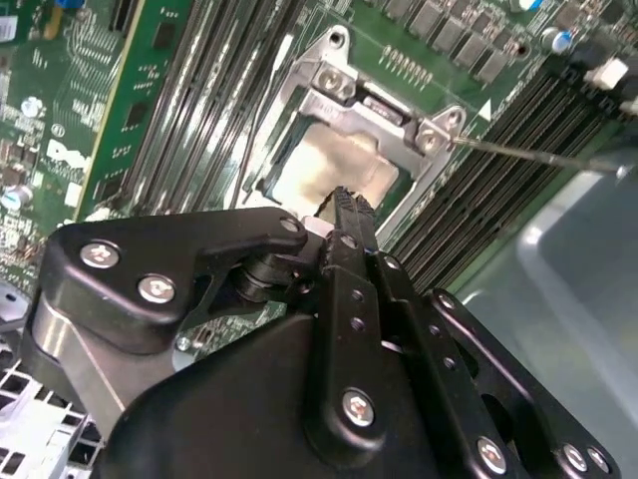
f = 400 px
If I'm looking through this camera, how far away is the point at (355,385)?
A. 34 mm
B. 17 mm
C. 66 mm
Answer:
C
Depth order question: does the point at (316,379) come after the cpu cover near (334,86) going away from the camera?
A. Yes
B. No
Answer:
B
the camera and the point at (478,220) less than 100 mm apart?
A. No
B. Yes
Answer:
A
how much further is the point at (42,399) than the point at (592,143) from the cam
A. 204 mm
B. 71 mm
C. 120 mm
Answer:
B
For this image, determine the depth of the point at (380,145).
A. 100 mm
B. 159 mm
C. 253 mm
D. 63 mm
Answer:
B
